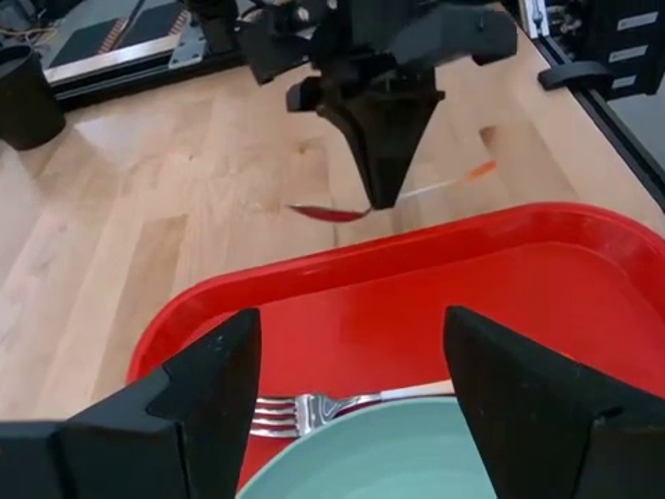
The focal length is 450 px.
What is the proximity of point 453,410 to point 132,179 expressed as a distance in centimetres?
41.6

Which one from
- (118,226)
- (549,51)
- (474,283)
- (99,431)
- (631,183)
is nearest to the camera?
(99,431)

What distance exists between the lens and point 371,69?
0.870 ft

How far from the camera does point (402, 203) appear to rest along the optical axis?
0.378 m

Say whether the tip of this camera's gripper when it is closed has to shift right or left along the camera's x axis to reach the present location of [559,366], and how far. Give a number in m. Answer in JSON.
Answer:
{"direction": "right", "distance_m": 0.032}

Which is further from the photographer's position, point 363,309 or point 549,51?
point 549,51

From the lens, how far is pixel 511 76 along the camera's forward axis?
1.520ft

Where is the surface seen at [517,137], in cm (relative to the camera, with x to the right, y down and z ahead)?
(16.2, -9.8, 40.2)

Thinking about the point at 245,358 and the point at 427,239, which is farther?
the point at 427,239

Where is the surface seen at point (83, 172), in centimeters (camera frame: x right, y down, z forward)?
(-29.6, -9.1, 51.8)

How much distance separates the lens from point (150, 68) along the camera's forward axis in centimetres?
63.2

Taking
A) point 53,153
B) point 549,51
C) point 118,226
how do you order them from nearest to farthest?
1. point 118,226
2. point 549,51
3. point 53,153

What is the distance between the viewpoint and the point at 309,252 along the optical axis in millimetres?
363

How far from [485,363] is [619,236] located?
0.258 meters

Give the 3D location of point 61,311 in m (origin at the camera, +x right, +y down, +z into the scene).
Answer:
(-0.237, 0.054, 0.378)

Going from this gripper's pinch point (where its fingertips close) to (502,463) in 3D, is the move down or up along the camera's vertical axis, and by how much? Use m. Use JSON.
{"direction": "down", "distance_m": 0.018}

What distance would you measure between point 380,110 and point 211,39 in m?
0.430

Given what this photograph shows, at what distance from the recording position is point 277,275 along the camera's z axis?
329mm

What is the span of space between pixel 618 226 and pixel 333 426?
217 mm

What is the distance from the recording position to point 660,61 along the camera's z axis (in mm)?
626

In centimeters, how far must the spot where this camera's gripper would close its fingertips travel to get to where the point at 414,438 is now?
15.2

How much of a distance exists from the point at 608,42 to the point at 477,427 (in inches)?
26.91

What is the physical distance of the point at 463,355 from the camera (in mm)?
95

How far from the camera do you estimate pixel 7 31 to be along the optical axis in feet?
11.966

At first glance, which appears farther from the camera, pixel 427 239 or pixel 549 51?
pixel 549 51

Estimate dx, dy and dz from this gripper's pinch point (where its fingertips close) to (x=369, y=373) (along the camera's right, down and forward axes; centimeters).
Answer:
(1.8, 5.8, 17.6)

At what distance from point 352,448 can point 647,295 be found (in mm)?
201
